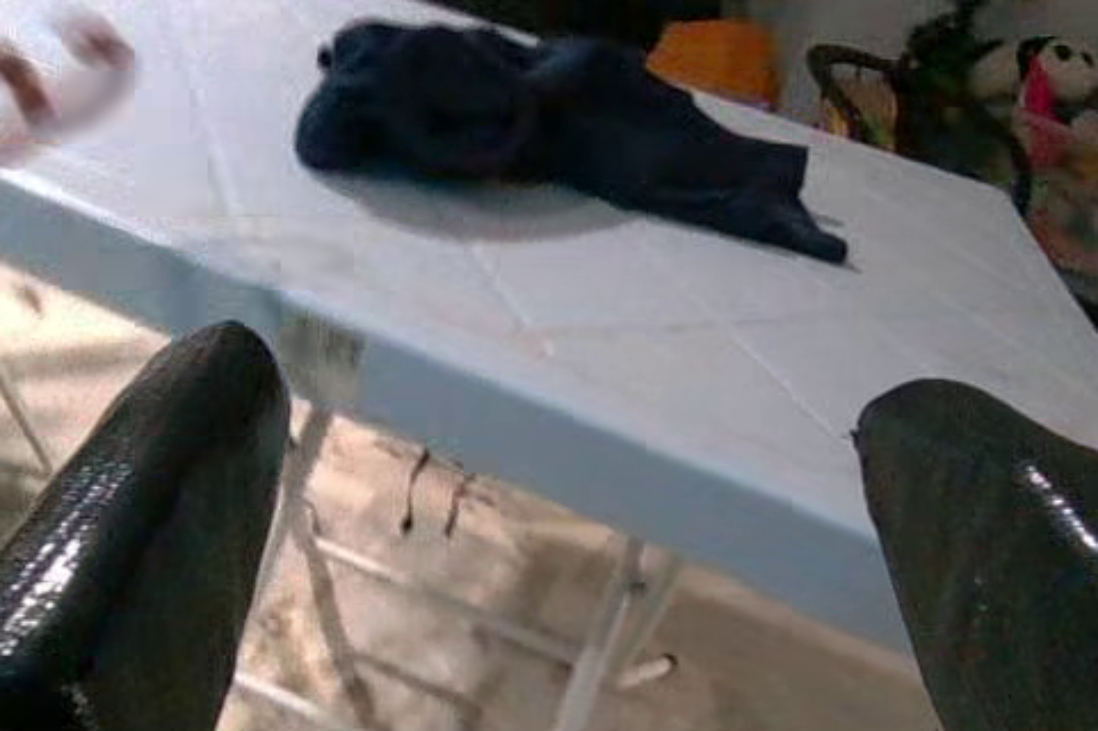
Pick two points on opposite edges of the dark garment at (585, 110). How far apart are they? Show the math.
Real size ≈ 8.2 cm
Edges: (571, 191), (598, 40)
Apparent size = √((598 − 571)² + (191 − 40)²) = 153 px
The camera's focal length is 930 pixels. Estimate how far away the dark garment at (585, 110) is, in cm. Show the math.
Depth = focal length × real size / apparent size = 930 × 8.2 / 153 = 49.8 cm
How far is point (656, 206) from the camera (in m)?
0.523
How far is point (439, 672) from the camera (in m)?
1.140
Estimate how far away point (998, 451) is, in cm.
7.9
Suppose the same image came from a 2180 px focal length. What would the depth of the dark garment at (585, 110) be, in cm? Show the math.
Depth = focal length × real size / apparent size = 2180 × 8.2 / 153 = 116.8 cm
